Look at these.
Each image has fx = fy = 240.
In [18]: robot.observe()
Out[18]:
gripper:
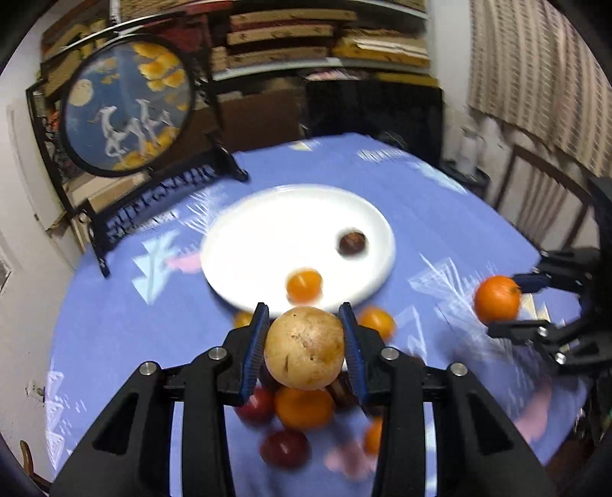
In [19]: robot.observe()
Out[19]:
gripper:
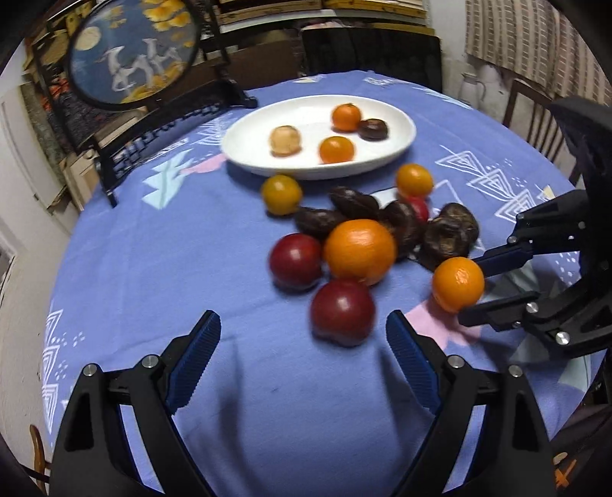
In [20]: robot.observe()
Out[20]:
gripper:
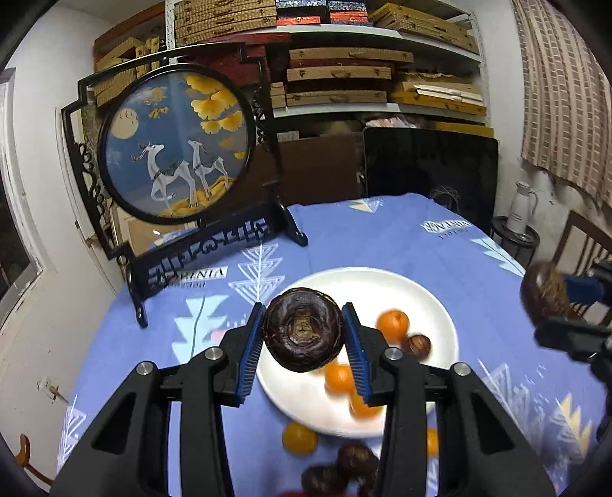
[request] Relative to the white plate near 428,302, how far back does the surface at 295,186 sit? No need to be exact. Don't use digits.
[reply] Eighty-eight centimetres.
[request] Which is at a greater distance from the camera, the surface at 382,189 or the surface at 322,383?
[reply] The surface at 382,189.
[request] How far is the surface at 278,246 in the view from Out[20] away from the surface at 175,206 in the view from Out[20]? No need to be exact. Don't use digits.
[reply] Twenty-four centimetres.
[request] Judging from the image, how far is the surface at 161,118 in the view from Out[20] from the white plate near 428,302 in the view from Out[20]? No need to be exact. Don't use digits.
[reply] Fifty-two centimetres.
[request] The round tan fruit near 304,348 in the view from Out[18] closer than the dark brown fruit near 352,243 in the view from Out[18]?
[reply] Yes.
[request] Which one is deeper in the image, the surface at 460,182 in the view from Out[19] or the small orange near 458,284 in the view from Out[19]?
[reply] The surface at 460,182 in the view from Out[19].
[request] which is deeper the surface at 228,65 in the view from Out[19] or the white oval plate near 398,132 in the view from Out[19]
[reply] The surface at 228,65 in the view from Out[19].
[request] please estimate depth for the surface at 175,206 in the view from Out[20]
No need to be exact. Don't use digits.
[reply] Thirty-nine centimetres.
